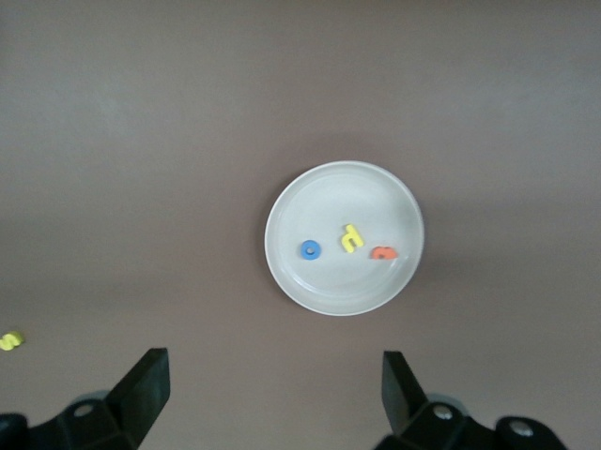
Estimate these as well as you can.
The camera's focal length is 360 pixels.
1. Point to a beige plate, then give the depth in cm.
(342, 193), 45.6 cm
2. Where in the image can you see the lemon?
Not in this picture.
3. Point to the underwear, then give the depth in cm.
Underwear not found.
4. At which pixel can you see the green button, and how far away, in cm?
No green button in this image.
